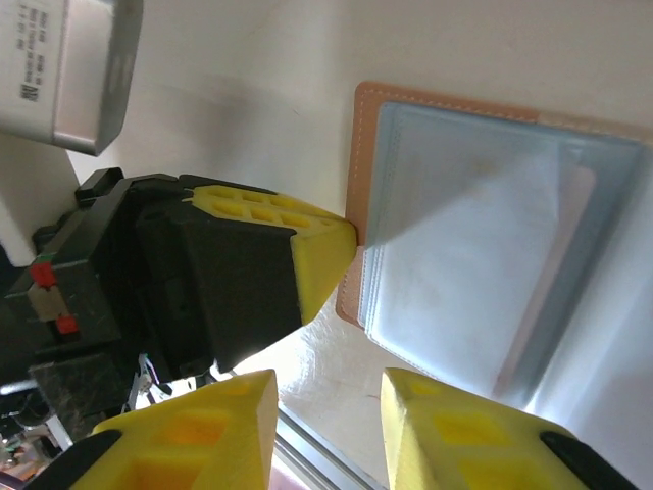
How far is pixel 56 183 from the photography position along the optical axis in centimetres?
13.2

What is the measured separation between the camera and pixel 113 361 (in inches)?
4.00

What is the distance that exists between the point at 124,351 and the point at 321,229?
7.2 centimetres

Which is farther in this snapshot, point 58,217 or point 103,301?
point 58,217

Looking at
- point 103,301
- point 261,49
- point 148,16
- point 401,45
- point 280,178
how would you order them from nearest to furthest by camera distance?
point 103,301 < point 401,45 < point 261,49 < point 280,178 < point 148,16

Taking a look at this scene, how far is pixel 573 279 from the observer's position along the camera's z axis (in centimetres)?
10.7

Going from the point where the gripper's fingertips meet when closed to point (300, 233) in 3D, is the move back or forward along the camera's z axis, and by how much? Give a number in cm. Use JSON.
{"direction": "forward", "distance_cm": 3.8}

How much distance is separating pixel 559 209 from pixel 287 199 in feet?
0.323

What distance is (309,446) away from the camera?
0.857 feet

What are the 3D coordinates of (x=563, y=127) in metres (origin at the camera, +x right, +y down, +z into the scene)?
(0.064, -0.032, 0.106)

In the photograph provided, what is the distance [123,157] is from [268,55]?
0.571 feet

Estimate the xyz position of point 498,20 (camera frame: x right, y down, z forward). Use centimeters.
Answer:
(4.7, -6.1, 10.7)

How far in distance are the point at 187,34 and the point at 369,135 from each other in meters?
0.116

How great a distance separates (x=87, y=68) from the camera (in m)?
0.097

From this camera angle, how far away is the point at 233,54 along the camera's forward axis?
177mm

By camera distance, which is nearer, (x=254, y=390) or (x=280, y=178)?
(x=254, y=390)

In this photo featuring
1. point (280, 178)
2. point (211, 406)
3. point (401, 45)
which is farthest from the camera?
point (280, 178)

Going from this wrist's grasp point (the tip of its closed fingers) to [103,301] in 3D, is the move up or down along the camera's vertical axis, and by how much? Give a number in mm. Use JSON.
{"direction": "up", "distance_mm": 20}

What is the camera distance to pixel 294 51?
0.508 ft

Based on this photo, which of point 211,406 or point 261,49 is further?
point 261,49

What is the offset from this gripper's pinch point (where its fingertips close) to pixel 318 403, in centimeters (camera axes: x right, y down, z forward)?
(-0.5, 6.1, 14.4)

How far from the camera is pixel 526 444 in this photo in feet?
0.195

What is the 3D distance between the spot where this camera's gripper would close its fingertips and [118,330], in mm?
55

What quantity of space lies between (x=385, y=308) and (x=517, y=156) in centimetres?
7.3

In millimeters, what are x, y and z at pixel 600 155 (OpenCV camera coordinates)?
(65, -21, 93)

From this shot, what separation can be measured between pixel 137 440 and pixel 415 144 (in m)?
0.104

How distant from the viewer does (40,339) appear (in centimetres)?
9.8
